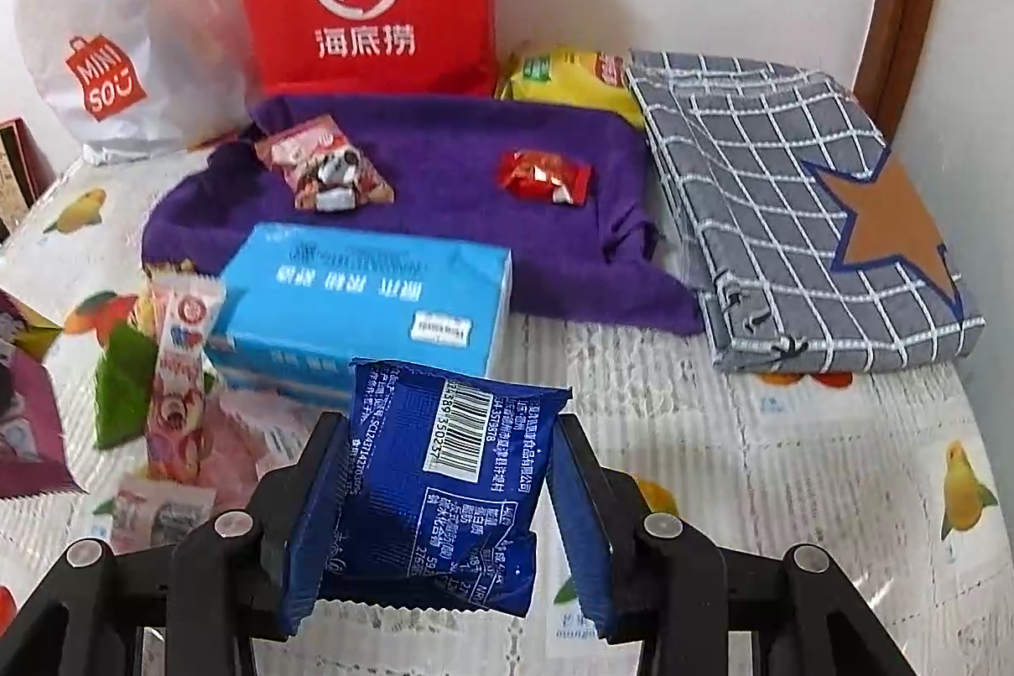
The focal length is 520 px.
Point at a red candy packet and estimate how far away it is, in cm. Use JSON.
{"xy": [543, 178], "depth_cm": 36.9}
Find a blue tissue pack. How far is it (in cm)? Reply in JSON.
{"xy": [363, 304], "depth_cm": 24.4}
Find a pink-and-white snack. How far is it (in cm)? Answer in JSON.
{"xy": [325, 165], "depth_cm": 36.1}
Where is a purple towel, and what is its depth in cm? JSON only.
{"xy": [439, 178], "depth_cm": 40.7}
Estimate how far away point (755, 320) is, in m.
0.251
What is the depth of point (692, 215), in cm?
30.1
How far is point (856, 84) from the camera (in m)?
0.450
